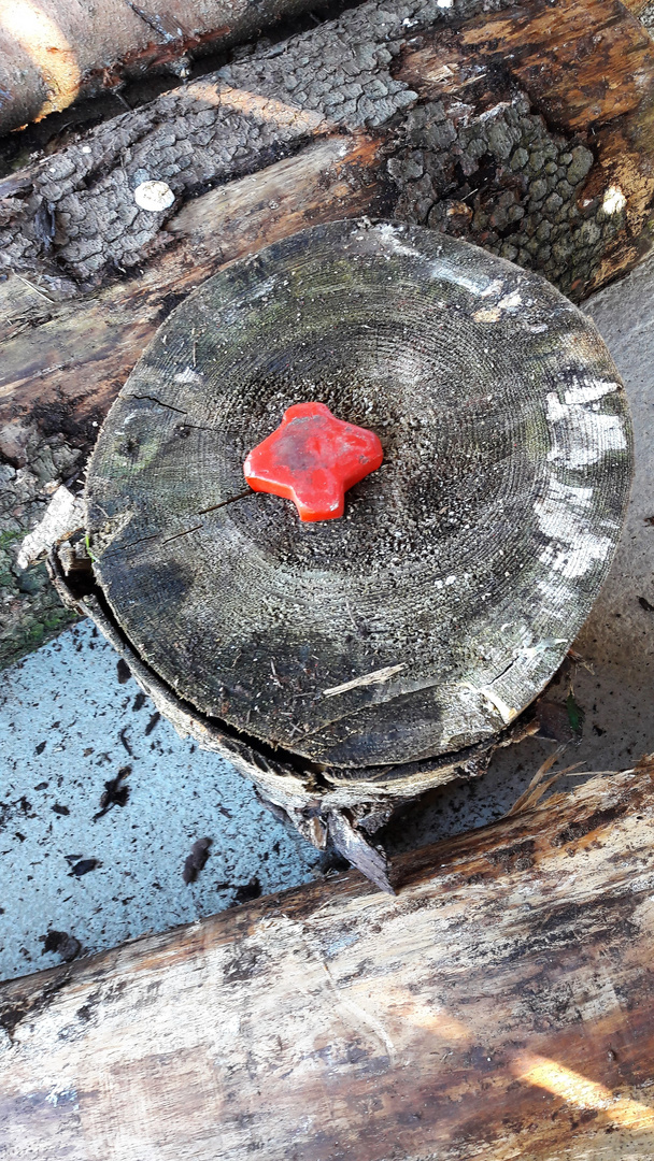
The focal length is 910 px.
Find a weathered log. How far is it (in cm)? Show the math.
Location: (406, 535)
Opposite edges: (201, 712), (531, 275)
Apparent size = sqrt((531 - 201)^2 + (712 - 275)^2) = 548 px
Real size: about 29.0 cm
Distance = focal length * real size / apparent size = 910 * 29.0 / 548 = 48.2 cm
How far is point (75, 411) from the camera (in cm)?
64.1
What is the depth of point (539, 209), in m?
0.67
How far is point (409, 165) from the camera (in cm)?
61.6
